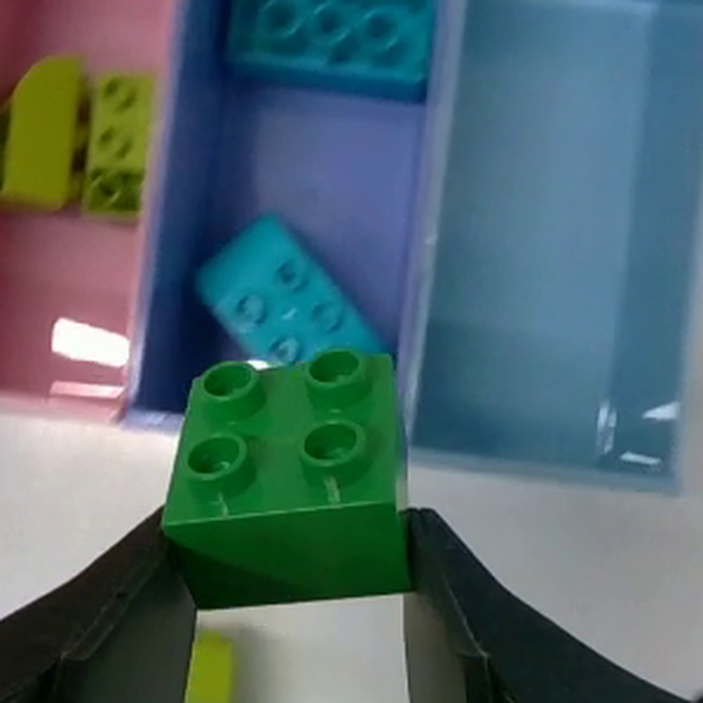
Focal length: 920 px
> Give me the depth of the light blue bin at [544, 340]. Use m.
0.314 m
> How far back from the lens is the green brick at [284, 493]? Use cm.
12.8 cm
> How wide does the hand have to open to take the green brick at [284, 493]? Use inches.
1.3 in
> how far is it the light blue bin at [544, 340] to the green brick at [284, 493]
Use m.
0.205 m
